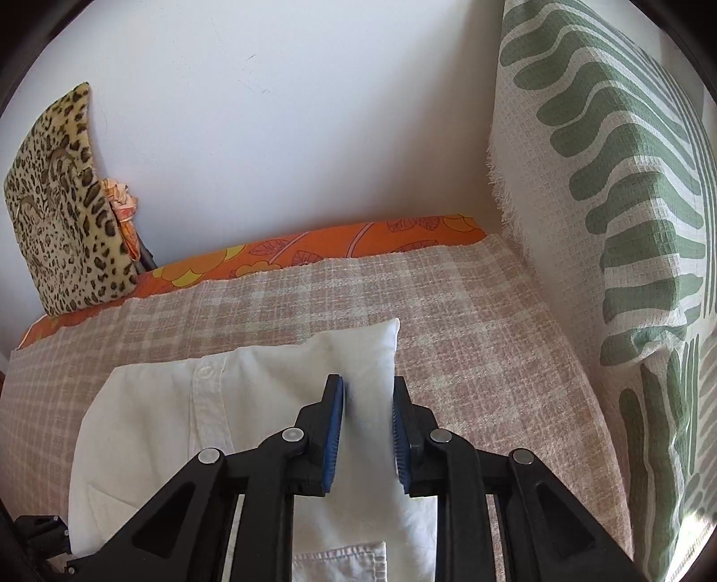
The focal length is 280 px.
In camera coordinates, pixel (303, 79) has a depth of 23.2 centimeters.
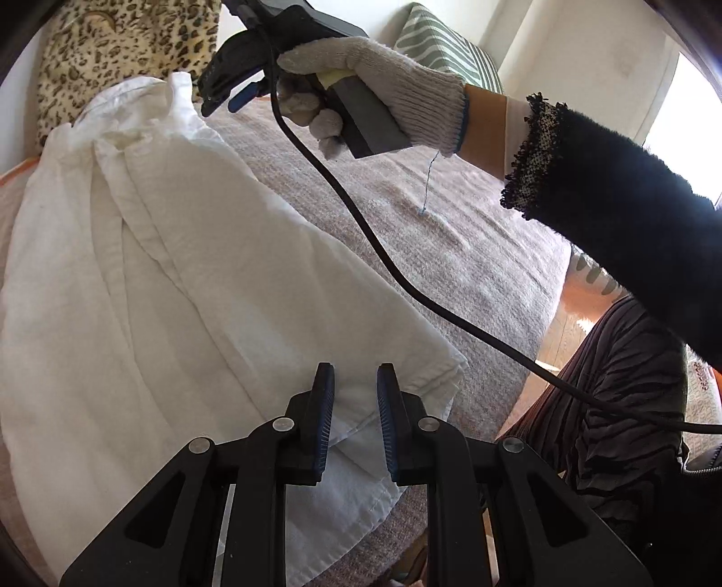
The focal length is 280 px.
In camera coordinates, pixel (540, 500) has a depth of 4.6 centimeters.
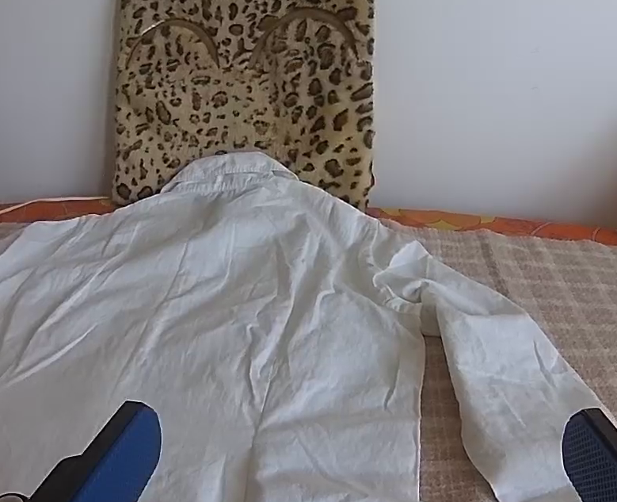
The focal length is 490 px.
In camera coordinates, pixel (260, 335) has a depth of 38.5 centimeters.
